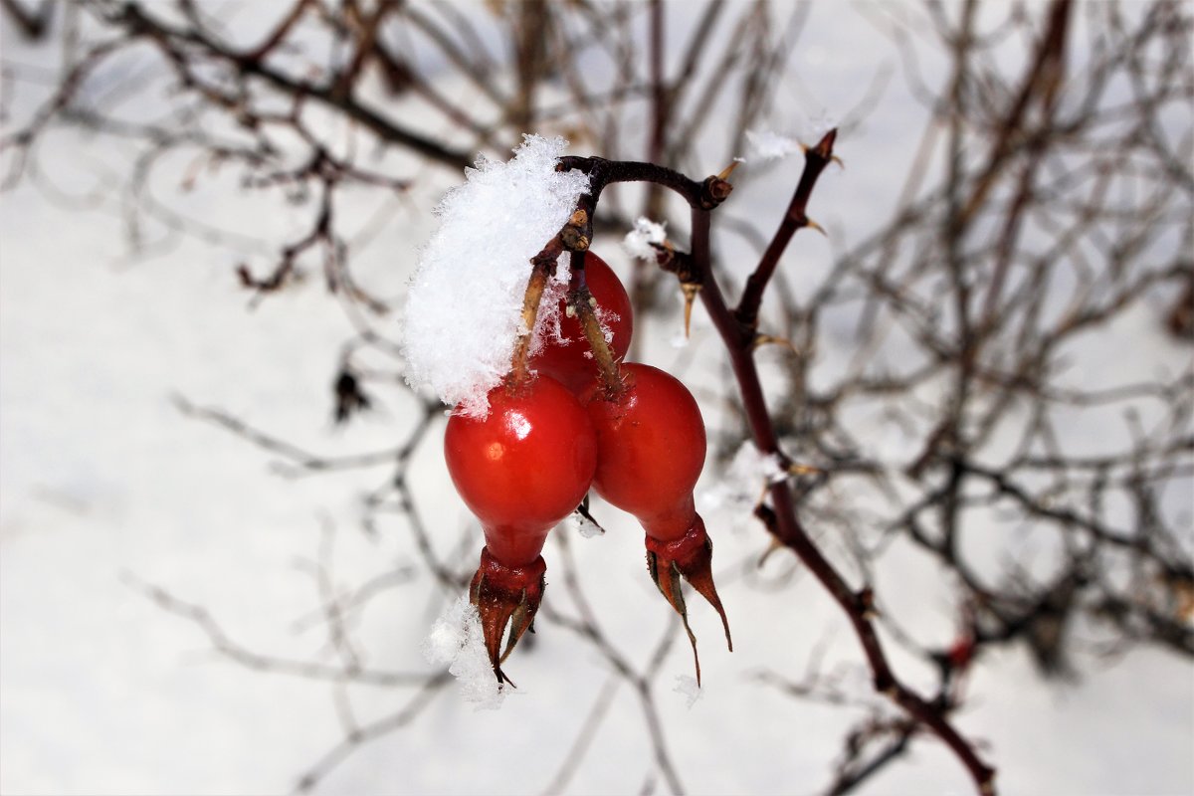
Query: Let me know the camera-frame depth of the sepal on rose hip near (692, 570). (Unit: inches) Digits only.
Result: 5.0
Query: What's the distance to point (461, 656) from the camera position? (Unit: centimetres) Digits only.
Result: 12.8
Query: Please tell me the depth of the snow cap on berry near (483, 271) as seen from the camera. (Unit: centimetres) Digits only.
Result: 11.9
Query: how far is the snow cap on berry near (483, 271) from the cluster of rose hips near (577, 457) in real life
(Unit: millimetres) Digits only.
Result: 20
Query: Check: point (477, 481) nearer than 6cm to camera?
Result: No.
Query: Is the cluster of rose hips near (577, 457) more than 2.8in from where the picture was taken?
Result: Yes.
